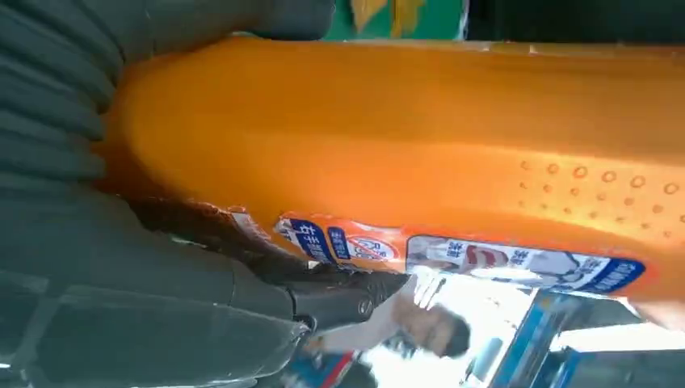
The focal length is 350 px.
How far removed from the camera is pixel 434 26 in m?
0.795

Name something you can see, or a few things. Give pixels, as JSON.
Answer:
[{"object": "bottle", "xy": [421, 154]}]
